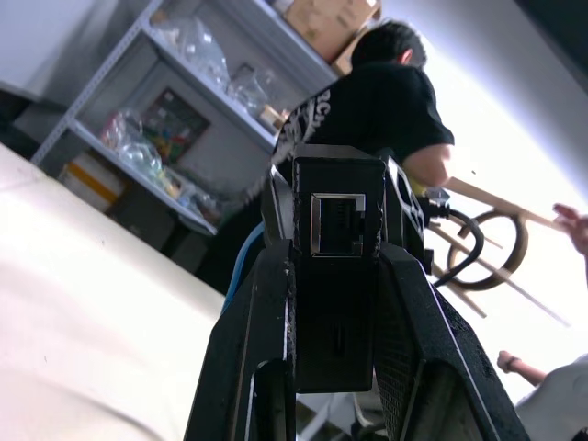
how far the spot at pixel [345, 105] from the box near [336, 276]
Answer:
837 mm
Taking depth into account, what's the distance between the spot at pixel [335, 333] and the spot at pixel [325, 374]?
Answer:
12 mm
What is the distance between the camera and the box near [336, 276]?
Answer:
88 mm
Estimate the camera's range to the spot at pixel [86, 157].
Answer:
1383 mm
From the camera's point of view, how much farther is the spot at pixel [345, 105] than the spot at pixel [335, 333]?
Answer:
774 mm
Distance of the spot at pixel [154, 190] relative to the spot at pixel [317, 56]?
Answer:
789 mm
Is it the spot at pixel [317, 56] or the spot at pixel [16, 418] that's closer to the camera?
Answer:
The spot at pixel [16, 418]
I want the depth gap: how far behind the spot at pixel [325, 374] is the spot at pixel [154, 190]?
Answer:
1242 mm
